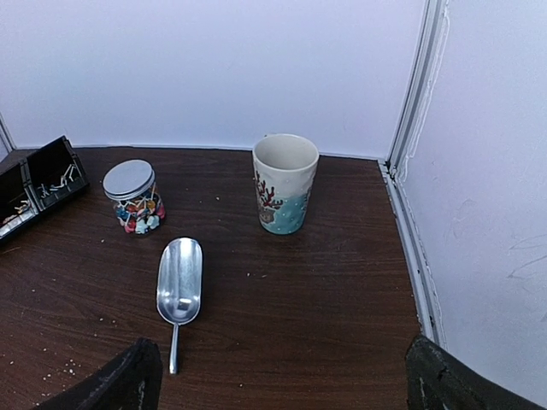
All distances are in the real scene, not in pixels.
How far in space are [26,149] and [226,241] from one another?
0.79m

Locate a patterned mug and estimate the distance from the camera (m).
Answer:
[285,184], 0.382 m

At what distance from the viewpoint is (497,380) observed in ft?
0.77

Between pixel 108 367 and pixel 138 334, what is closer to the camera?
pixel 108 367

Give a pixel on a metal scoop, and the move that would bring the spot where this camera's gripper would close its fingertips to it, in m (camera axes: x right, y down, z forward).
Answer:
(179,278), offset (-0.127, 0.041, 0.256)

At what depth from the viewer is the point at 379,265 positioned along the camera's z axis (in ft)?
1.40

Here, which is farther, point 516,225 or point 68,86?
point 68,86

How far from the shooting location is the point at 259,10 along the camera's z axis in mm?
454

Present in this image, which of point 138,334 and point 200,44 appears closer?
point 138,334

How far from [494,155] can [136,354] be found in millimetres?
418

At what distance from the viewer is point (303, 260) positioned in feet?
1.42

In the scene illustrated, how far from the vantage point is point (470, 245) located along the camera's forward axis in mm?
353

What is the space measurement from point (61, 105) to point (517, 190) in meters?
0.96

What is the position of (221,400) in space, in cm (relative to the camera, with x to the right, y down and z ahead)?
(-6.5, 23.0, 28.1)

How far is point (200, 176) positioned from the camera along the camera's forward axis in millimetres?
570

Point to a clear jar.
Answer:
[132, 198]

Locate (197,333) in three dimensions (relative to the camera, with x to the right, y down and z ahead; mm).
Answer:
(-105, 169, 341)

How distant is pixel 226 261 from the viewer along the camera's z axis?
42.6cm

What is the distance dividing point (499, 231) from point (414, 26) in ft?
1.32

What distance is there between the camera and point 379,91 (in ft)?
1.78
